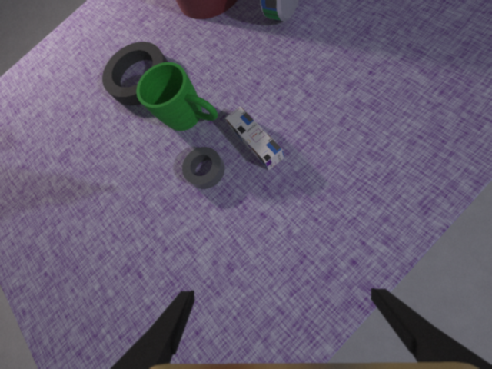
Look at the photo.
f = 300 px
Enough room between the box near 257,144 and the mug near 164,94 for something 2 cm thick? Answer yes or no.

No.

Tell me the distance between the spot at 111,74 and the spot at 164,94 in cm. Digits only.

12

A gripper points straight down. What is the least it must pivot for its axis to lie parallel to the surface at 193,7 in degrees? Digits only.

2

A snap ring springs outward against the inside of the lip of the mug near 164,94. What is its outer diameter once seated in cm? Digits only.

6

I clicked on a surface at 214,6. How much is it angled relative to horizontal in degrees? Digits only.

88

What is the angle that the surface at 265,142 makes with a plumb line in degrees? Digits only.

90

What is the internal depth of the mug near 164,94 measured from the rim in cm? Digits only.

7

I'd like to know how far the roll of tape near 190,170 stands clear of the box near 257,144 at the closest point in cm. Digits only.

4

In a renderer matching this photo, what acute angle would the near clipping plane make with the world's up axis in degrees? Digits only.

66

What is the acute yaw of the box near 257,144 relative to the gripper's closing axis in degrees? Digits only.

54

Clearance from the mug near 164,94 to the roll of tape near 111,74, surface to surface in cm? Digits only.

4

